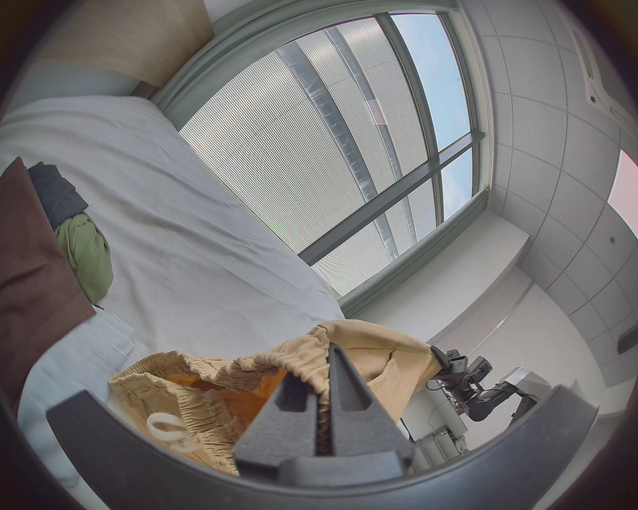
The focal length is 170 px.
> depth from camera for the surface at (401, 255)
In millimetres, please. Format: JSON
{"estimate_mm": 1852}
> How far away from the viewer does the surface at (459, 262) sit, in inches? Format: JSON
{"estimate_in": 71.0}
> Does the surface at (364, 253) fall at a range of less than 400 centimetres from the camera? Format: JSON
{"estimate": true}
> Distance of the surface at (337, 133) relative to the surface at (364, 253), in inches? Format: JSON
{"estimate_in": 44.3}
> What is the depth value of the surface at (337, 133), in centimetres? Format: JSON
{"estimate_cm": 106.3}
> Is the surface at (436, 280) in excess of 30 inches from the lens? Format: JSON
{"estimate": true}
